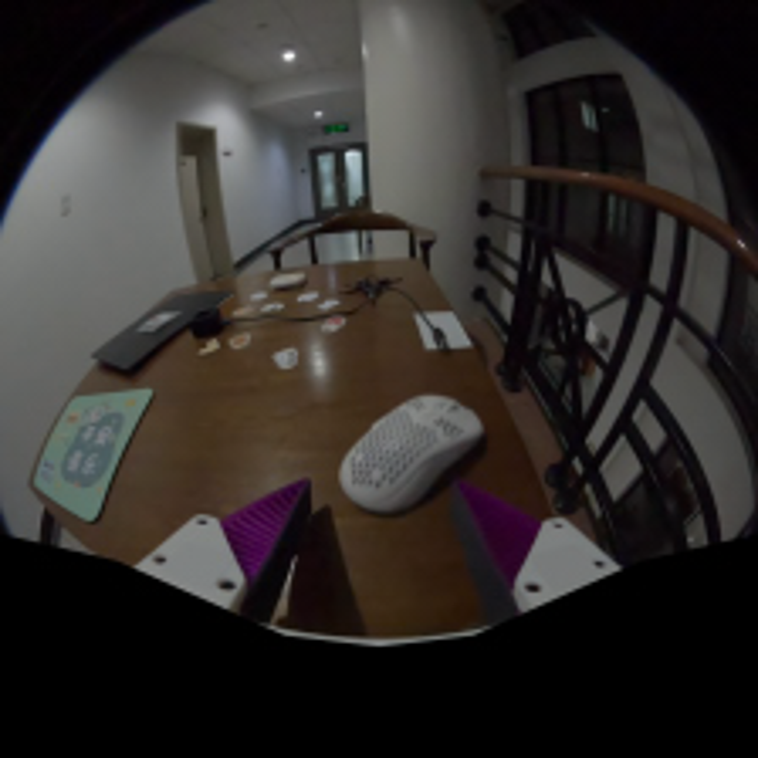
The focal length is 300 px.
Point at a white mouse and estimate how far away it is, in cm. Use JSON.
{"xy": [404, 455], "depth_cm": 19.4}
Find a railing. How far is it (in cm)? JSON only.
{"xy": [576, 478], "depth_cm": 70.8}
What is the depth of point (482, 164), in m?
1.11
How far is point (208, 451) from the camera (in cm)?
23.5
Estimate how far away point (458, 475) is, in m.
0.21
